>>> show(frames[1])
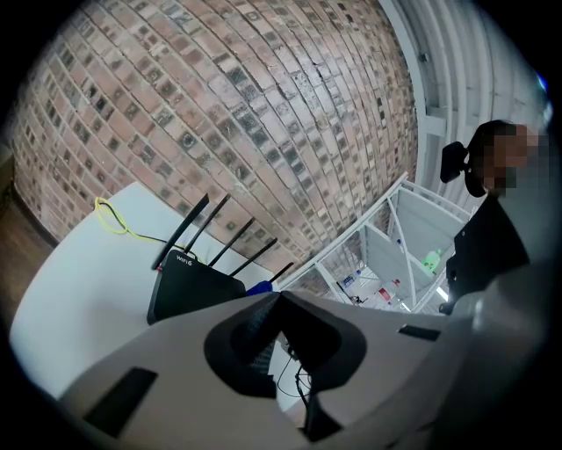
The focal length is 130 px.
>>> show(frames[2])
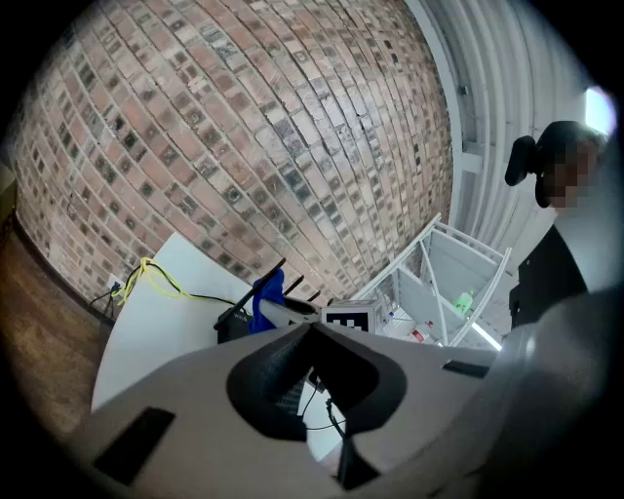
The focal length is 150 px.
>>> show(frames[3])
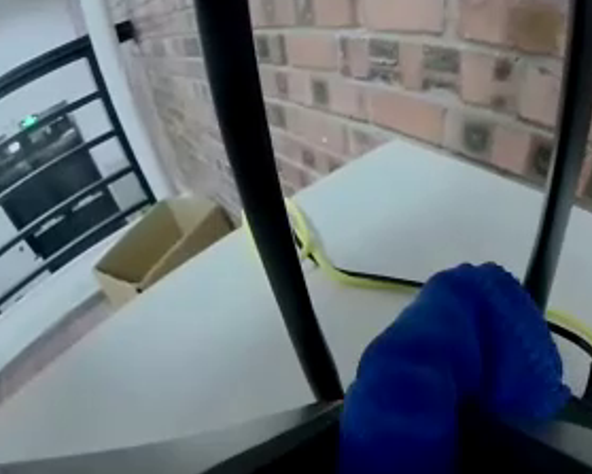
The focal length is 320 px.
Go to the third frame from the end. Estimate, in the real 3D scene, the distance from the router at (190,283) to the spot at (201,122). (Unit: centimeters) Around 45.7 centimeters.
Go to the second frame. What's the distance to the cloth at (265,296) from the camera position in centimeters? Around 25.7 centimeters.
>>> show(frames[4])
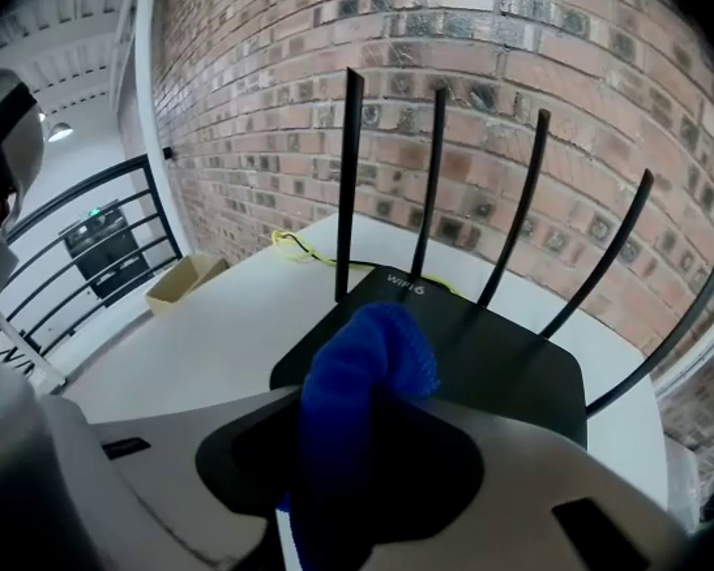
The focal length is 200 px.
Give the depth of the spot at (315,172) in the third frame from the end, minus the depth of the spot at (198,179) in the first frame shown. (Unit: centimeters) 8.7 centimeters.
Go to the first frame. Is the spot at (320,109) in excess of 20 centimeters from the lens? Yep.
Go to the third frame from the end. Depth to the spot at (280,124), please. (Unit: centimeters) Around 37.0 centimeters.
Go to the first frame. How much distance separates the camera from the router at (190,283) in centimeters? Around 24.9 centimeters.
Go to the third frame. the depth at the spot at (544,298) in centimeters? Around 9.6 centimeters.
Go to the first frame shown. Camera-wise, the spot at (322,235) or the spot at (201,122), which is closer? The spot at (201,122).
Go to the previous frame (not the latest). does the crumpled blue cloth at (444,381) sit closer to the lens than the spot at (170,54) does Yep.
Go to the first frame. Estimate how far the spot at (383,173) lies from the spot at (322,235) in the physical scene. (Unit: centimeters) Around 62.9 centimeters.
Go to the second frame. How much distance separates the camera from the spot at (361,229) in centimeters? Around 73.0 centimeters.
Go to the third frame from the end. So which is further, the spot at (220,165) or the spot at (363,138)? The spot at (363,138).
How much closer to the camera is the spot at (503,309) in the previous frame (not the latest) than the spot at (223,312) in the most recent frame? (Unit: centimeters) 11.9 centimeters.
